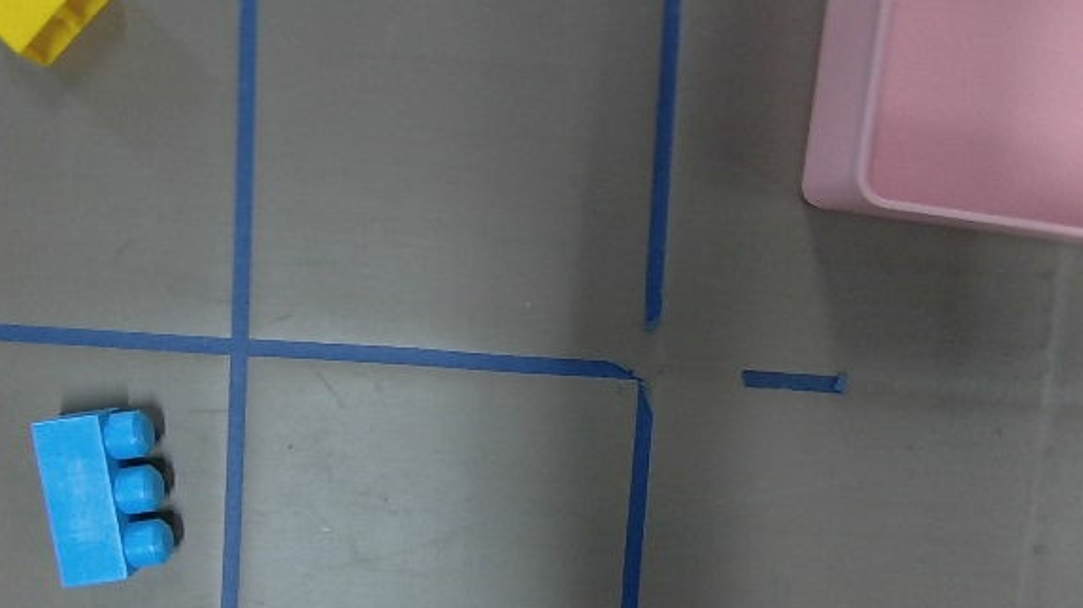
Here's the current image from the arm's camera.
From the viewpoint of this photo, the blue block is 49cm away.
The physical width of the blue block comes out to 6cm.
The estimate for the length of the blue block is 10cm.
